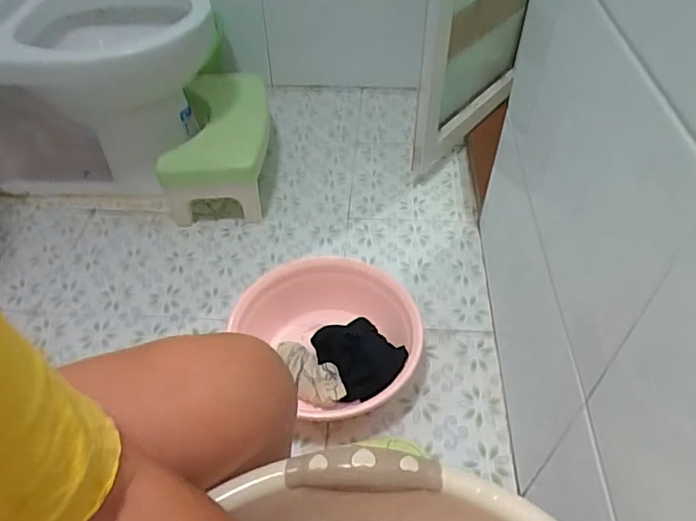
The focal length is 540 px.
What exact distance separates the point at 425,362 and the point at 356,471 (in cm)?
60.2

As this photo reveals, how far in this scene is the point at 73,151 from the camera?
1348 mm

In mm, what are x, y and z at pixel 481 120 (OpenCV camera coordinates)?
(359, -375, 1430)

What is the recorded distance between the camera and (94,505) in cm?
28.8

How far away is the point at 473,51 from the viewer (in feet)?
3.92

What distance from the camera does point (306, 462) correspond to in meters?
0.40

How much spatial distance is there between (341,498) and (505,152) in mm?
888

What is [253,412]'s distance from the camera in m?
0.39

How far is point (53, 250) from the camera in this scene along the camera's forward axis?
4.107 ft

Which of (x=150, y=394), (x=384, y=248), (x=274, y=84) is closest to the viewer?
(x=150, y=394)

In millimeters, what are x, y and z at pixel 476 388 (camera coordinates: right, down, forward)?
(224, 224, 939)

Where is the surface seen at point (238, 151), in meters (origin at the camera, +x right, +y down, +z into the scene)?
(-0.242, -0.241, 1.181)

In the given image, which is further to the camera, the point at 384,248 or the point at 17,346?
the point at 384,248

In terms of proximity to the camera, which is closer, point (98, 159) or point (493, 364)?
point (493, 364)

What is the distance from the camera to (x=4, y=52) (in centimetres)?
110.5

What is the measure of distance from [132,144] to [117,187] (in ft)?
0.45

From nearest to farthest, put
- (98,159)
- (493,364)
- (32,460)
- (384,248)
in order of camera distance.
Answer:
(32,460), (493,364), (384,248), (98,159)

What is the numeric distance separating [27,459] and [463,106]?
1.24m

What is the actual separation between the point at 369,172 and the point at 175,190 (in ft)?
1.55

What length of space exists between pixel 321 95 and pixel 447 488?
1.55 meters

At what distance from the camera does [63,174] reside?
1.39 m

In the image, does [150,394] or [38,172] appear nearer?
[150,394]

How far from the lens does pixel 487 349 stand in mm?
978
